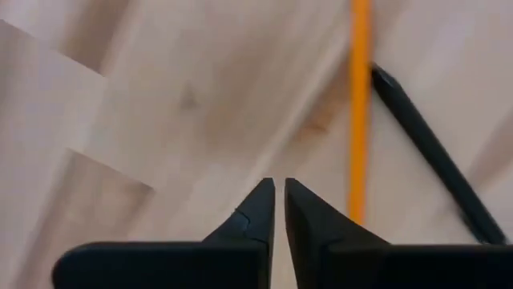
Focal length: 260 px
- Is the gripper's right side, from the camera's view, the side facing the black pen seen at (479, 221)?
- Yes
- If the image were displayed upside down on a monitor, which of the black pen seen at (479, 221) or the orange pencil seen at (361, 67) would a viewer see further up the screen?
- The black pen
- With pixel x growing to the right, is the x of the black pen seen at (479, 221) minus the x of the orange pencil seen at (361, 67) negative or positive?
- Positive
